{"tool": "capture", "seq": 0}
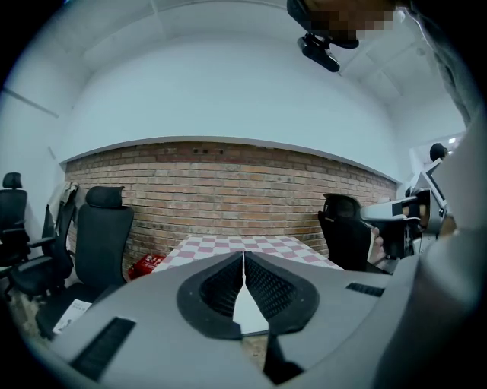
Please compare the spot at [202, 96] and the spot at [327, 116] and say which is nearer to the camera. The nearer one is the spot at [202, 96].
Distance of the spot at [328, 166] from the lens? Somewhere near 91 cm.
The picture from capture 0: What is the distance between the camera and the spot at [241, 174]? Approximately 82 cm.
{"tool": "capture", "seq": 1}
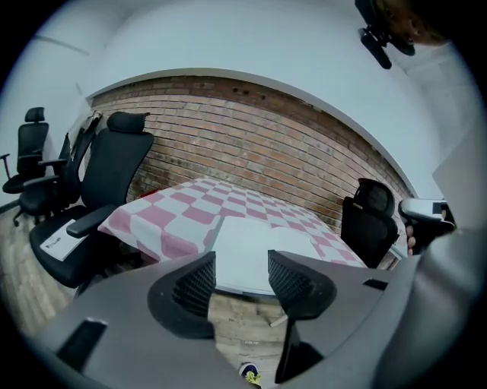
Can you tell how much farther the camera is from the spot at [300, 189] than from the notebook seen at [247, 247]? 50 cm behind.
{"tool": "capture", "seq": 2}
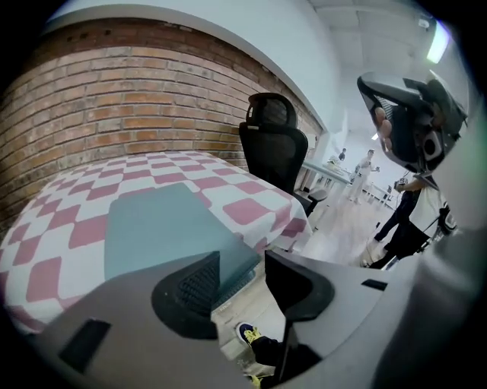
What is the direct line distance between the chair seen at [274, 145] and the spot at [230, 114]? They're about 40 cm apart.
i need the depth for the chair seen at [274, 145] Looks like 50 cm.
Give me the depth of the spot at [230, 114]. Around 65 cm.
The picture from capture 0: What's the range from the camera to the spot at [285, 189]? 86 cm from the camera.
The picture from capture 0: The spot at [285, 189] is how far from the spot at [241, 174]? I get 36 cm.
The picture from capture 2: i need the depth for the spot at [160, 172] Looks like 30 cm.
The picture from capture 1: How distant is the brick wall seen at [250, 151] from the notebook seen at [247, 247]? roughly 61 cm
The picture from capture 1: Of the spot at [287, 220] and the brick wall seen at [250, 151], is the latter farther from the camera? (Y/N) Y.
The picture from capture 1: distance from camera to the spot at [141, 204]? 24 cm.
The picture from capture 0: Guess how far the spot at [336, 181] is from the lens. That's 92 cm.
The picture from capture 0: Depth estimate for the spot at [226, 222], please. Maybe 80 cm.
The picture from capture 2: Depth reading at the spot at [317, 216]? I'd estimate 186 cm.
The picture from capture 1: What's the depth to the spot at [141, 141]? Its depth is about 51 cm.
